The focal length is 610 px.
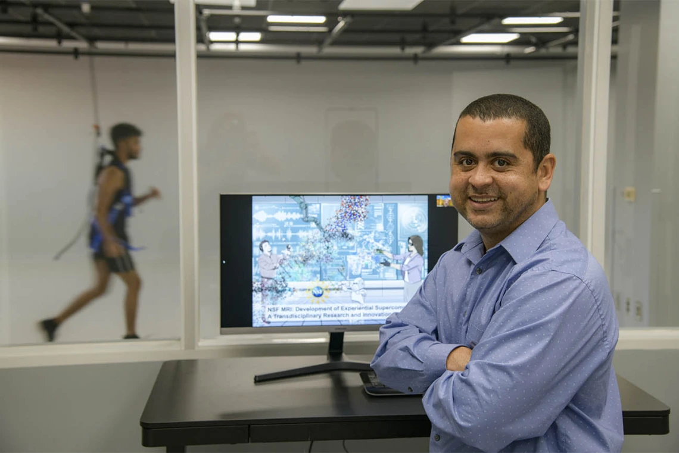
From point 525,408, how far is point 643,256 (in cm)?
197

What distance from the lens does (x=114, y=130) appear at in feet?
8.38

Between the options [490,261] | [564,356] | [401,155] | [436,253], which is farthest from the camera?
[401,155]

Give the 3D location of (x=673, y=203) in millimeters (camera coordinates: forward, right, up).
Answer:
(2824, 1540, 104)

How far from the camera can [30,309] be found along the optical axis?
2539 mm

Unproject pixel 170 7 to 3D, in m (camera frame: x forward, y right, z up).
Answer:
(2.48, -0.68, 0.89)

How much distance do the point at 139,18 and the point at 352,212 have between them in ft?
4.03

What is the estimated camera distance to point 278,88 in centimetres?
267

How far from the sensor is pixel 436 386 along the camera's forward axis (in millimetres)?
1328

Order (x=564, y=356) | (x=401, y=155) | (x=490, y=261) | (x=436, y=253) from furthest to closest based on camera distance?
1. (x=401, y=155)
2. (x=436, y=253)
3. (x=490, y=261)
4. (x=564, y=356)

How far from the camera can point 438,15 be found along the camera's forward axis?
2.71m

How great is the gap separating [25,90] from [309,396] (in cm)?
171

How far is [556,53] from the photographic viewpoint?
2750 mm

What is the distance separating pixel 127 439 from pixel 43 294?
2.26ft

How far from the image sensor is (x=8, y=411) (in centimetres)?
243

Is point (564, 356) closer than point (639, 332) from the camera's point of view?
Yes

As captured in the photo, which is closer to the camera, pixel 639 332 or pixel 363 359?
pixel 363 359

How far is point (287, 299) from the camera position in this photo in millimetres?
2199

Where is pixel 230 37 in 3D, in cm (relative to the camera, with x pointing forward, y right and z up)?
(259, -46, 80)

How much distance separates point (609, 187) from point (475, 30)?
3.06 ft

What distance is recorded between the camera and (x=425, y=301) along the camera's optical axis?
165cm

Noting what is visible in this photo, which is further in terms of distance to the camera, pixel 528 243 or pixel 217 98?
pixel 217 98

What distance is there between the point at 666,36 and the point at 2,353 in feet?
10.3
